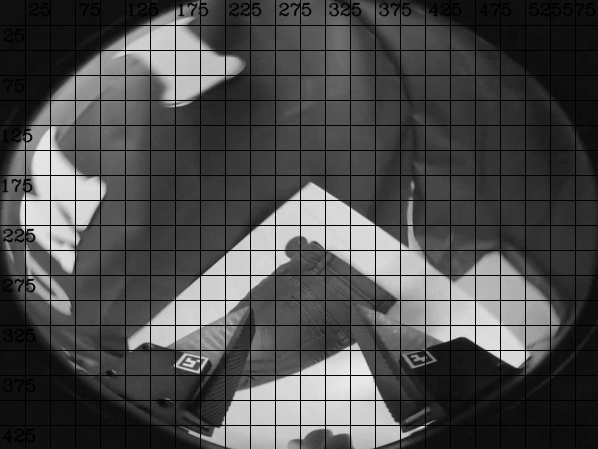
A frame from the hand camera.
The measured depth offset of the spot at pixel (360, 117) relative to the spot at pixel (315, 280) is 10.5 centimetres.
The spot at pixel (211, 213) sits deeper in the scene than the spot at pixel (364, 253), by 8.5 centimetres.
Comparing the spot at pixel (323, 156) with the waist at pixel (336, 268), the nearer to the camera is the waist at pixel (336, 268).
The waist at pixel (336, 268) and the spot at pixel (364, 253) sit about 5.8 centimetres from each other.
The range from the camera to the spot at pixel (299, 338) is 27.0 centimetres.
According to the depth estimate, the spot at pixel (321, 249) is 36.2 centimetres from the camera.
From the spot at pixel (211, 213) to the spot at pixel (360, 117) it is 45.4 centimetres.
